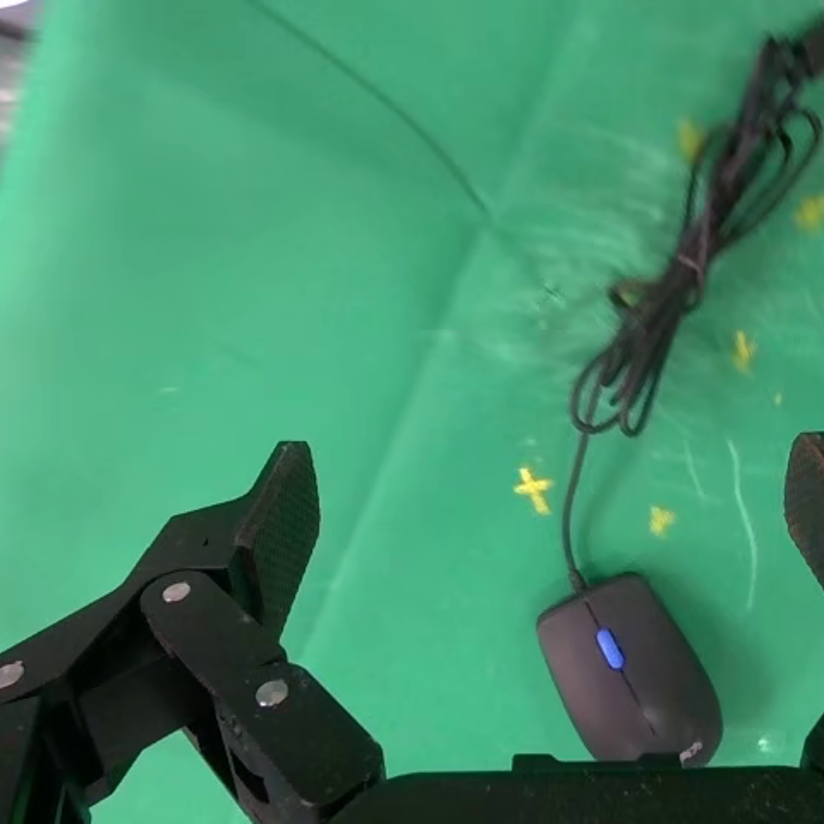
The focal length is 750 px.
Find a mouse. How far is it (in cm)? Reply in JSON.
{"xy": [629, 665], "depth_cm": 30.8}
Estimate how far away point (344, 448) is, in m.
0.29
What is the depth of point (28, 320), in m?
0.26
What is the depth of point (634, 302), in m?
0.28
